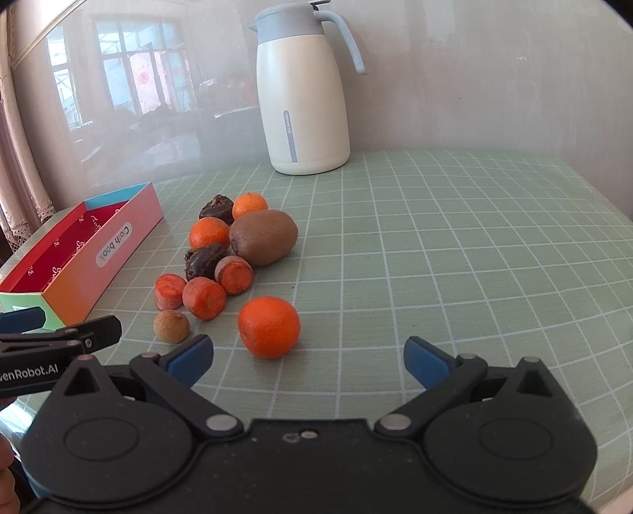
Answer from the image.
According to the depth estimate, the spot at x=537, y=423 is 4.6 cm from the camera.
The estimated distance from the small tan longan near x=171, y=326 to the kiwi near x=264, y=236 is 10.2 cm.
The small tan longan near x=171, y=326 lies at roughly 19.2 cm from the camera.
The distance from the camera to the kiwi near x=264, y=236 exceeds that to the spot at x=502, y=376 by 16.1 cm.
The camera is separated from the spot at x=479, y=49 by 34.1 cm.
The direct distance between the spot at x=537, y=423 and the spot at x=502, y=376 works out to 3.0 cm.
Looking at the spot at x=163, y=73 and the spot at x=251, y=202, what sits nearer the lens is the spot at x=251, y=202.
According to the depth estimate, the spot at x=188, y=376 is 10.1 cm from the camera.
